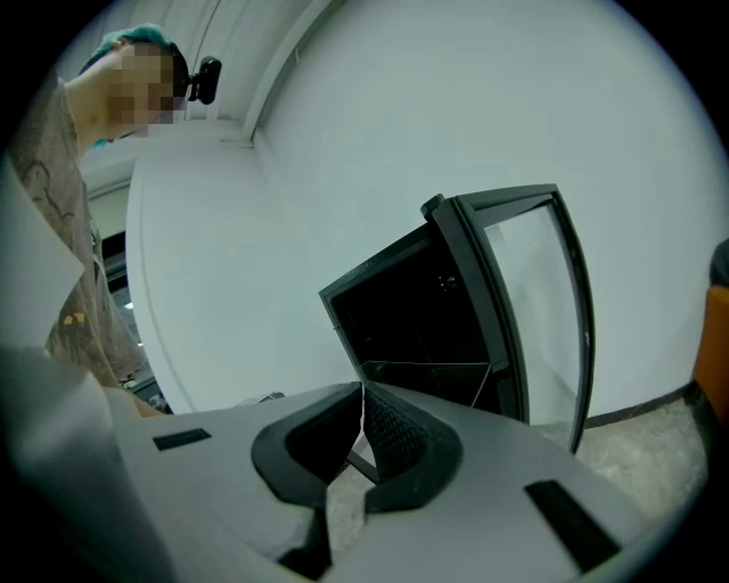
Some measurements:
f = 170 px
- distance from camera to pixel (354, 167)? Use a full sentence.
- The range from the camera to pixel (354, 167) is 70.7 centimeters.
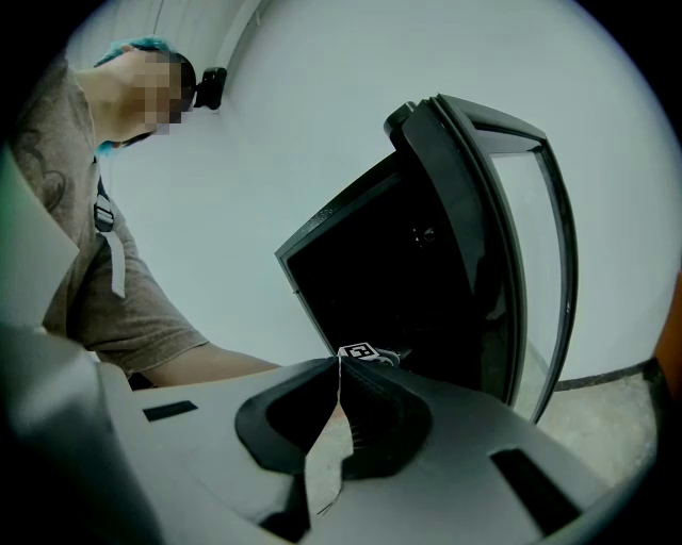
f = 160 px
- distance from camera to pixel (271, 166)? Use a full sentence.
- The range from the camera to pixel (271, 166) is 81.4 centimeters.
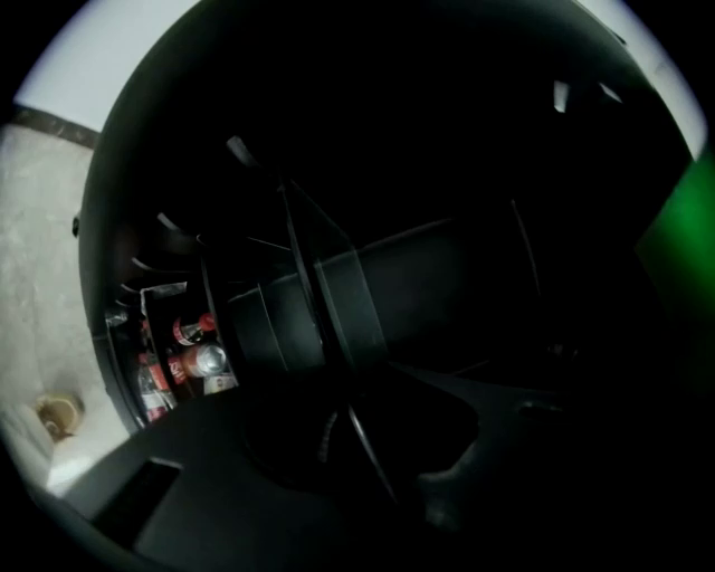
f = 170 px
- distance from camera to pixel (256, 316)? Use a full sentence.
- The range from the camera to pixel (256, 316) is 32.1 centimeters.
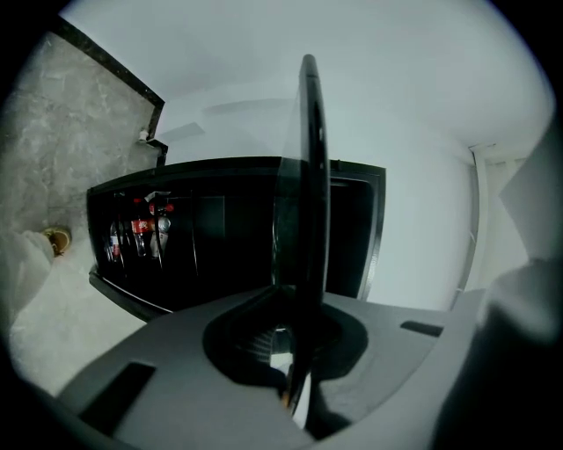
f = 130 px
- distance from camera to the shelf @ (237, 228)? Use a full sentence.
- The range from the camera to the shelf @ (237, 228) is 51.6 centimeters.
